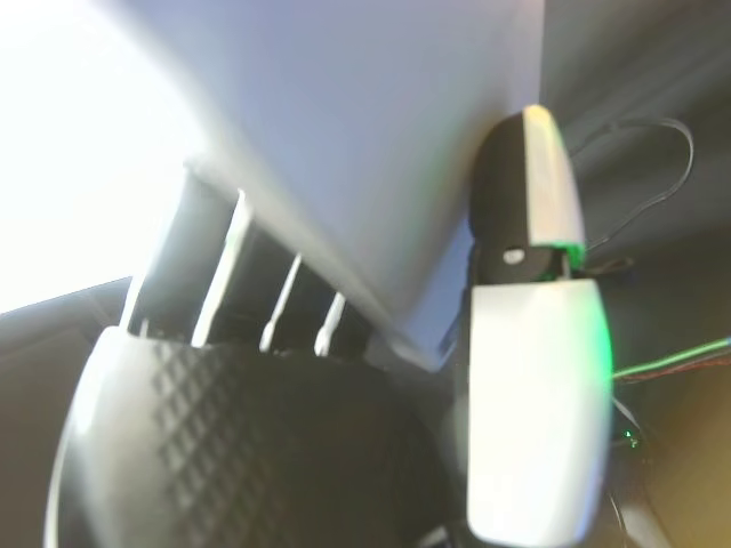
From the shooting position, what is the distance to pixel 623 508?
498 mm

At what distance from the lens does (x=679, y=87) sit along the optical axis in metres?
0.464

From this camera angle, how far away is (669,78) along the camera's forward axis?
46.5cm
